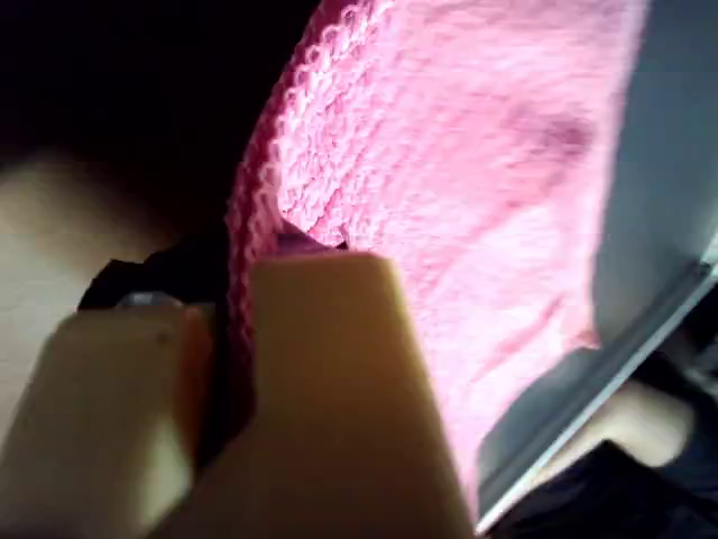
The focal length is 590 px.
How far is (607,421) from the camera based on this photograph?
82.4 cm

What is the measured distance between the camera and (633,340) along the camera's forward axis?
2.104 ft

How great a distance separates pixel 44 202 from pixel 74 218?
11 mm

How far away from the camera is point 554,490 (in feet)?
2.871

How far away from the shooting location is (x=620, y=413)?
0.825m

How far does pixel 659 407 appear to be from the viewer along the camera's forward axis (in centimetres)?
84.0

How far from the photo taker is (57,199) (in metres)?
0.180

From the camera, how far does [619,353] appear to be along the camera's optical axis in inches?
25.10

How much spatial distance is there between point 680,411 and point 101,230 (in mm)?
893

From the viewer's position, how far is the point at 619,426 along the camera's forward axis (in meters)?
0.827

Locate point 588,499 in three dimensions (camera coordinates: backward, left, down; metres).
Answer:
(-0.886, -0.379, 0.332)

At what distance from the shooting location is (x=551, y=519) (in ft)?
2.882

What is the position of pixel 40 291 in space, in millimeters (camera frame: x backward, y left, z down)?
(-200, 101, 4)

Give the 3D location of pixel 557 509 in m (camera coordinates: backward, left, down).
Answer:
(-0.882, -0.330, 0.346)
